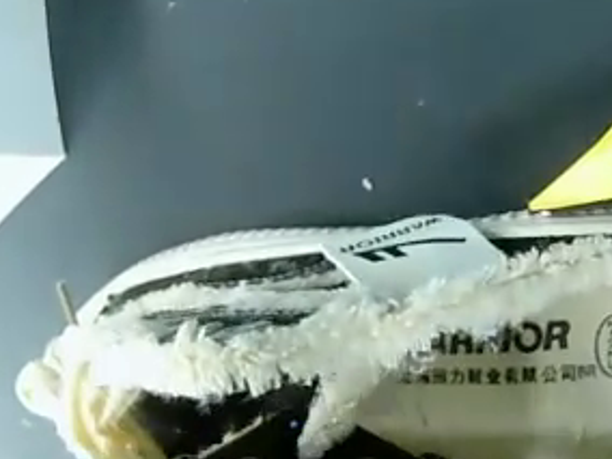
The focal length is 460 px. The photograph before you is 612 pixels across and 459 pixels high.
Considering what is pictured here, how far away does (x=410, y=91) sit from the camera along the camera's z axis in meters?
0.15

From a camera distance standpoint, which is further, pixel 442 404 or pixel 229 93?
pixel 229 93

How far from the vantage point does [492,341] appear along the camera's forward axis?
116 mm

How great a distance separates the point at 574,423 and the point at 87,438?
138 mm

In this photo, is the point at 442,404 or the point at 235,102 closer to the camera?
the point at 442,404

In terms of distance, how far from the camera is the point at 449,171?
0.485 feet

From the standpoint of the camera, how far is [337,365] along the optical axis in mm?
90

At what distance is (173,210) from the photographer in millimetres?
203

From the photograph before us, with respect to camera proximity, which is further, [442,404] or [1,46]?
[1,46]

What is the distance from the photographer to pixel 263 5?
17.6cm

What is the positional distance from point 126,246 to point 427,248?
165 millimetres

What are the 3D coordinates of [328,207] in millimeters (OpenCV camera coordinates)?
(8, -8, 169)

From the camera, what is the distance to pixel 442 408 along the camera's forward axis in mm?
121

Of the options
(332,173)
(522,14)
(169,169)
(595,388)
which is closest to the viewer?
(595,388)

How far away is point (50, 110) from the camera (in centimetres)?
23.1

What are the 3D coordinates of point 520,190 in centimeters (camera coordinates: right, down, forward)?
(7.0, -1.3, 13.7)

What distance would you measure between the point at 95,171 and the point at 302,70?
130mm

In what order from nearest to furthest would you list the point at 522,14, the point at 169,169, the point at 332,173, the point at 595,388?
1. the point at 595,388
2. the point at 522,14
3. the point at 332,173
4. the point at 169,169

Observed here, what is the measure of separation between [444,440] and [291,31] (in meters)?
0.16

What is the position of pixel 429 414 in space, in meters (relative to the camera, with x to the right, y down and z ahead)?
(0.036, 0.054, 0.122)

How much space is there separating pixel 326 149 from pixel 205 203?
6.0 cm

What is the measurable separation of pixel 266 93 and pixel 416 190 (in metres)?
0.07

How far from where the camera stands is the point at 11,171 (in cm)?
21.6
